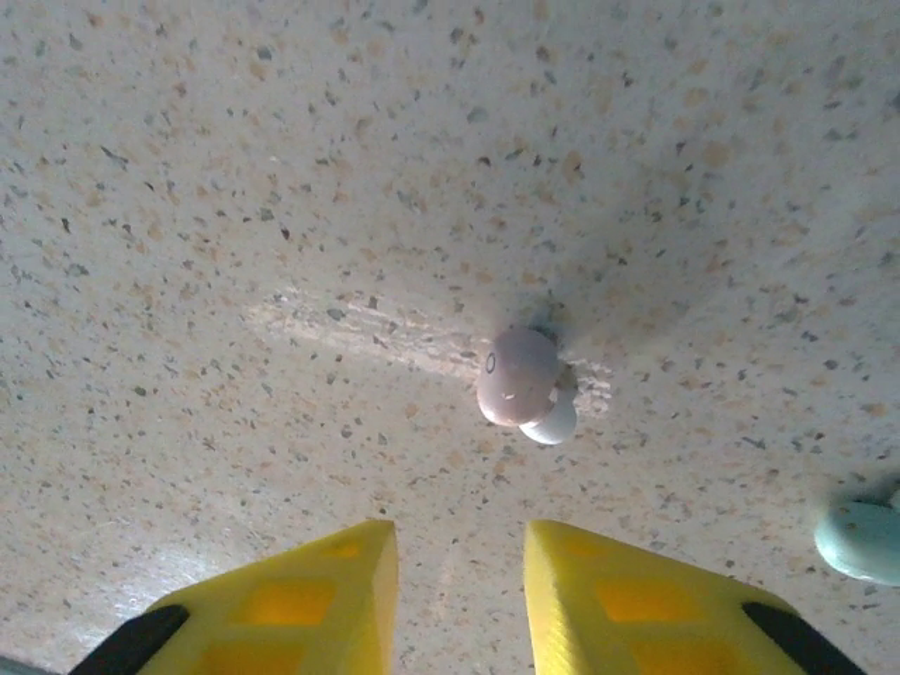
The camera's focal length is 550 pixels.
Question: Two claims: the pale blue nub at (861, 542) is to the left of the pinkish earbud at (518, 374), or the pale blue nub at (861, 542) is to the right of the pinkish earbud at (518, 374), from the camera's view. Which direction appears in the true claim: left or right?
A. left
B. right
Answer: B

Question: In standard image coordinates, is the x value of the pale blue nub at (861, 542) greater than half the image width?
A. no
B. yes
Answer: B

